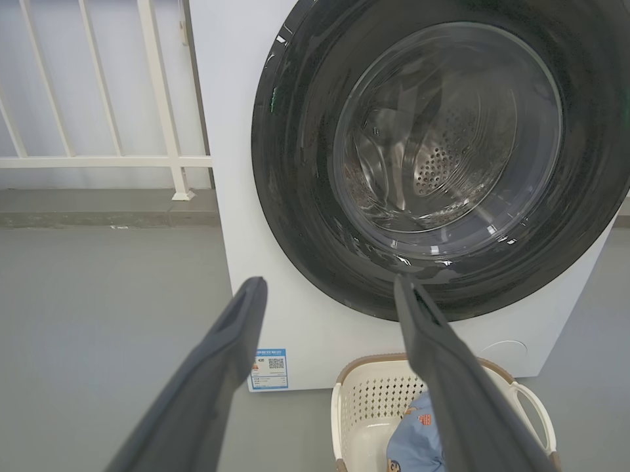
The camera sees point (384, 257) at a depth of 0.464 m.
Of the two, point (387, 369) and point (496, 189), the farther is point (387, 369).
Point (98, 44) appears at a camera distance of 1.046 m.
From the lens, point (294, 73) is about 0.336 m away.
